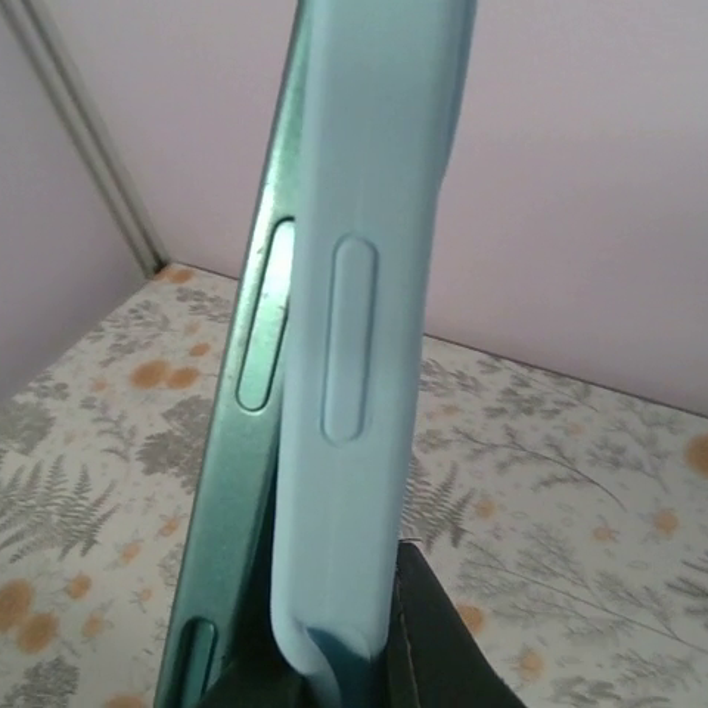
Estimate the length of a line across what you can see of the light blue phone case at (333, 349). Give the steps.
Physical size ≈ 1.1 cm
Edge pixels: (286, 346), (418, 355)
Size in pixels = sqrt((418 - 286)^2 + (355 - 346)^2) = 132 px
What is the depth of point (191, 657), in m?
0.066
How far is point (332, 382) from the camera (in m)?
0.052
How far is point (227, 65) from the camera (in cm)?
51.1
